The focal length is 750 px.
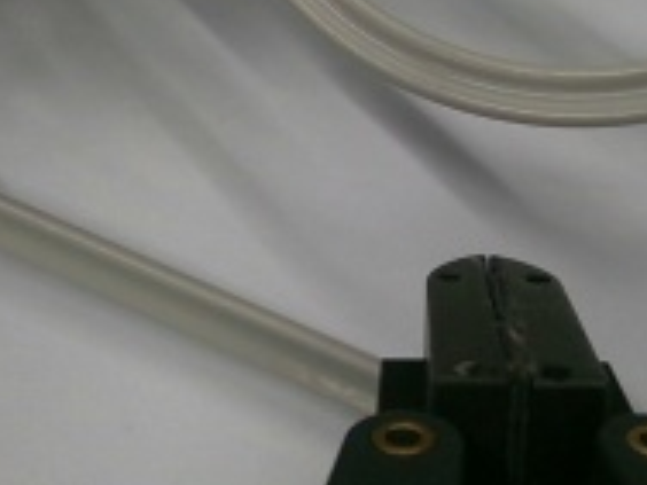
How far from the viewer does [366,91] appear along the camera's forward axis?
0.616 feet

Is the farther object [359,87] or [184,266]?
[359,87]

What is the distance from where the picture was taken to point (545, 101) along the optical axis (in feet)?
0.35

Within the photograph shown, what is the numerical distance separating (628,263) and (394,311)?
0.167 feet

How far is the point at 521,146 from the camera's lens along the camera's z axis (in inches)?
6.81

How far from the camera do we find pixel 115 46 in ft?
0.68

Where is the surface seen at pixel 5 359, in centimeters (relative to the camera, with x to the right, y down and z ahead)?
(-6.4, 2.4, 15.9)

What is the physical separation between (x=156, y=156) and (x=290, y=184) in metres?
0.03

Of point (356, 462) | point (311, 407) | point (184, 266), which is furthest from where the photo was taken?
point (184, 266)

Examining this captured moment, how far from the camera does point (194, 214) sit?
173 millimetres

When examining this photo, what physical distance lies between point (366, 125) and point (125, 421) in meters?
0.09

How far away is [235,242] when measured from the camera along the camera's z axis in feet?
0.55

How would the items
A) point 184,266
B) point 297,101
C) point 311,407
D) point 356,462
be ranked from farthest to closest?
1. point 297,101
2. point 184,266
3. point 311,407
4. point 356,462

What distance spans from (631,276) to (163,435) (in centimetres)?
9.9

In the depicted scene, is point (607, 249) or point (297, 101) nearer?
point (607, 249)

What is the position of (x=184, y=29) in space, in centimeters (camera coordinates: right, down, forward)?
(-3.6, -5.7, 20.6)

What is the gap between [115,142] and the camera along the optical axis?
0.615 ft

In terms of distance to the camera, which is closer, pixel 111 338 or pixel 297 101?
pixel 111 338

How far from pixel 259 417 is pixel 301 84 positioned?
87mm

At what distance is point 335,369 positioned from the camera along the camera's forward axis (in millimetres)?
143

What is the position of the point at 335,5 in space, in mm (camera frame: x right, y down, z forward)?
(2, -34, 109)

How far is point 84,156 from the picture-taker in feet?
0.61
